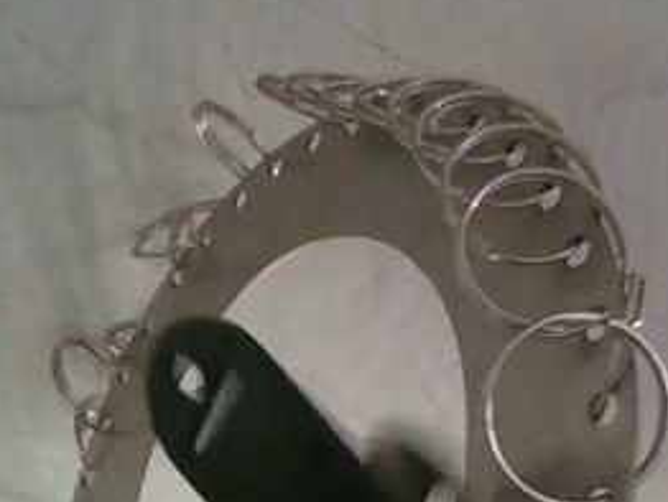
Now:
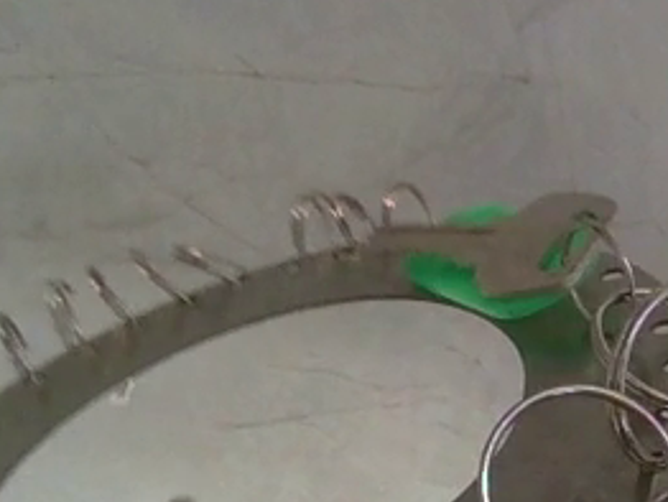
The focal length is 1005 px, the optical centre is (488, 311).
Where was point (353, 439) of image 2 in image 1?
hidden
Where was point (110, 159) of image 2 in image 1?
[220, 75]
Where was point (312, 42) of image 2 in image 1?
[440, 38]
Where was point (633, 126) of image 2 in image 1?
[645, 234]
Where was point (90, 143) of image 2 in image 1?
[209, 50]
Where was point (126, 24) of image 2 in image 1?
out of view
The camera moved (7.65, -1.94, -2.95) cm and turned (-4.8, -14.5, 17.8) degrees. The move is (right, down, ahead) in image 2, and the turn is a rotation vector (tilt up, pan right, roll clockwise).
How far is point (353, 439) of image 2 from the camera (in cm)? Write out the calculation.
Match in image 1: hidden, so can't triangulate
Depth by eye ≈ 31.5 cm
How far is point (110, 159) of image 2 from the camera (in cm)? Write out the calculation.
Match in image 1: (220, 75)
Lens distortion: small
With the camera's turn undone = (220, 75) rotated by (4.8, 14.5, -17.8) degrees = (404, 51)
Disparity in x = 404 - 110 = 294 px
Pixels from centre = 404 - 488 = -84 px
Depth = (focal length * move right - pixels from centre * move ahead) / disparity = (1005 * 7.65 - (-84) * (-2.95)) / 294 = (7688.25 - 247.8) / 294 = 7440.45 / 294 = 25.3 cm
